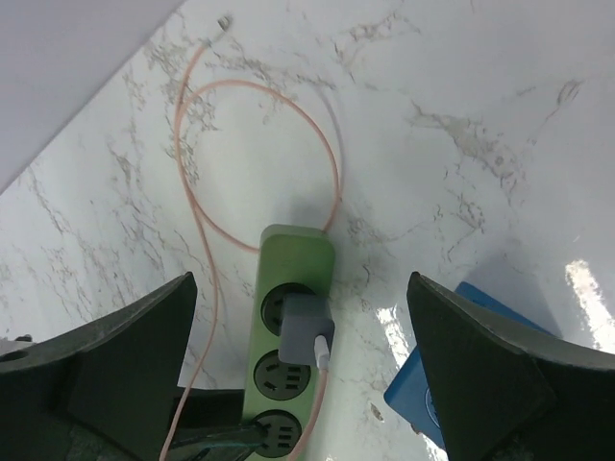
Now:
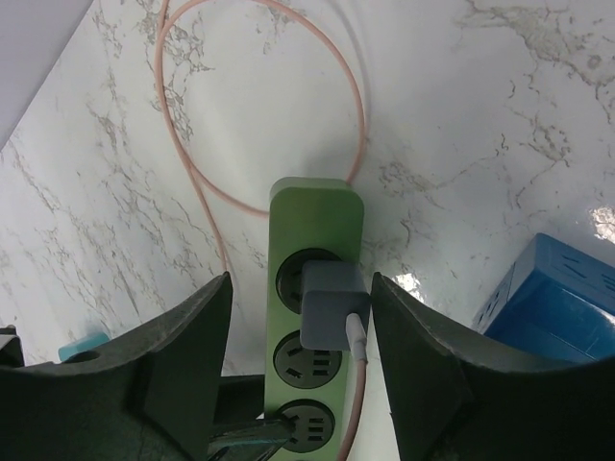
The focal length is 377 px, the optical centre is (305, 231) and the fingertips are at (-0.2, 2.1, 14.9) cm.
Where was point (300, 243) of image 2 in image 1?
[283, 278]
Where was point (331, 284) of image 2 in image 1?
[304, 309]
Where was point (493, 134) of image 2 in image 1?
[432, 204]
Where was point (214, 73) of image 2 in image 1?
[222, 133]
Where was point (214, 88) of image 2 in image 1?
[221, 145]
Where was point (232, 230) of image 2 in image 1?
[225, 262]
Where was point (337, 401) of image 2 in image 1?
[304, 413]
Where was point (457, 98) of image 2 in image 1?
[407, 175]
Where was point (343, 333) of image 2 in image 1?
[312, 351]
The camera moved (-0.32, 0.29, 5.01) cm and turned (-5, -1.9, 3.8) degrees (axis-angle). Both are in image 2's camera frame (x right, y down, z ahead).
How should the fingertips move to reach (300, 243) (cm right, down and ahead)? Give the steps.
In image 1: (283, 278)
Lens distortion: small
With the camera's turn undone = (283, 278) rotated by (5, 1.9, -3.8) degrees = (298, 246)
Shift in y = 246 − 243 = 3 px, too small to triangulate
Depth ≈ 18.3 cm
Right of the camera = (x − centre x) × depth / focal length = (300 − 305) × 18.3 / 377 = -0.2 cm
Down from the camera = (y − centre y) × depth / focal length = (243 − 231) × 18.3 / 377 = 0.6 cm
From the fingertips = (right, down, depth) − fingertips = (-0.2, 0.6, 18.3) − (-0.2, 2.1, 14.9) = (0.0, -1.5, 3.4) cm
Between the fingers? no
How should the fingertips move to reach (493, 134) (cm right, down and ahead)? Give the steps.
In image 1: (432, 204)
Lens distortion: small
With the camera's turn undone = (432, 204) rotated by (5, 1.9, -3.8) degrees = (444, 161)
Shift in x = 444 − 493 = -49 px
Pixels from centre = 444 − 305 = 139 px
Depth = (focal length × move right − pixels from centre × move ahead) / shift = (377 × (-0.32) − 139 × 5.01) / (-49) = (-120.64 − 696.39) / (-49) = -817.03 / (-49) = 16.7 cm
Right of the camera = (x − centre x) × depth / focal length = (493 − 305) × 16.7 / 377 = 8.3 cm
Down from the camera = (y − centre y) × depth / focal length = (134 − 231) × 16.7 / 377 = -4.3 cm
From the fingertips = (right, down, depth) − fingertips = (8.3, -4.3, 16.7) − (-0.2, 2.1, 14.9) = (8.5, -6.4, 1.8) cm
Between the fingers? no
